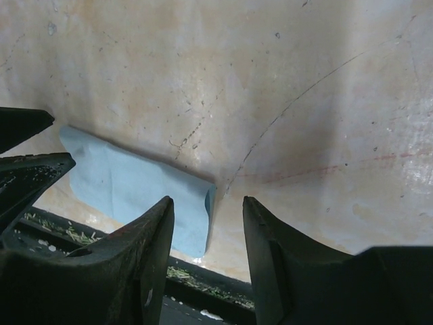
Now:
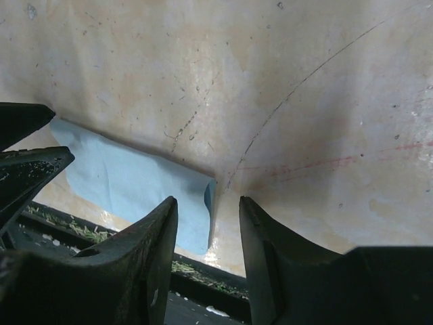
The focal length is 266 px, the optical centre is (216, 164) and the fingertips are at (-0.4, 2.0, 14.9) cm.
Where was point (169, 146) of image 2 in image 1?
[173, 154]
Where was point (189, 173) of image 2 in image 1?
[191, 179]
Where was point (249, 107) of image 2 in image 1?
[248, 121]
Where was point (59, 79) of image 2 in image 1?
[71, 90]
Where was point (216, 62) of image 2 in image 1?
[220, 80]
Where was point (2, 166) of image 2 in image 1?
[10, 169]
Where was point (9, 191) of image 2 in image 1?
[14, 193]
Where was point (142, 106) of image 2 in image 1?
[150, 117]
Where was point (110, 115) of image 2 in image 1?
[119, 124]
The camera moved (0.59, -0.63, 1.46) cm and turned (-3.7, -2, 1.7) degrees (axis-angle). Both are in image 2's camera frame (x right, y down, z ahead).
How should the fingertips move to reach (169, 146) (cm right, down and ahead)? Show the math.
Match in image 1: (173, 154)
Lens distortion: small
Without the rotation = (173, 154) rotated by (3.7, 2, -1.7) degrees = (182, 138)
Disparity in x = 182 - 169 = 13 px
Pixels from centre = 182 - 216 = -34 px
Depth = (focal length * move right - pixels from centre * move ahead) / disparity = (266 * 0.59 - (-34) * 1.46) / 13 = (156.94 - (-49.64)) / 13 = 206.58 / 13 = 15.9 cm
Right of the camera = (x - centre x) * depth / focal length = (169 - 216) * 15.9 / 266 = -2.8 cm
Down from the camera = (y - centre y) * depth / focal length = (146 - 164) * 15.9 / 266 = -1.1 cm
From the fingertips = (right, down, depth) - fingertips = (-2.8, -1.1, 15.9) - (-0.4, 2.0, 14.9) = (-2.4, -3.1, 1.0) cm
Would the fingertips close on that exact spot? no
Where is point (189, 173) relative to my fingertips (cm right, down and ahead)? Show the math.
Match in image 1: (191, 179)
Lens distortion: small
Without the rotation = (191, 179) rotated by (3.7, 2, -1.7) degrees = (201, 162)
Disparity in x = 201 - 189 = 12 px
Pixels from centre = 201 - 216 = -15 px
Depth = (focal length * move right - pixels from centre * move ahead) / disparity = (266 * 0.59 - (-15) * 1.46) / 12 = (156.94 - (-21.9)) / 12 = 178.84 / 12 = 14.9 cm
Right of the camera = (x - centre x) * depth / focal length = (189 - 216) * 14.9 / 266 = -1.5 cm
Down from the camera = (y - centre y) * depth / focal length = (173 - 164) * 14.9 / 266 = 0.5 cm
From the fingertips = (right, down, depth) - fingertips = (-1.5, 0.5, 14.9) - (-0.4, 2.0, 14.9) = (-1.1, -1.5, 0.0) cm
Would the fingertips close on that exact spot? maybe
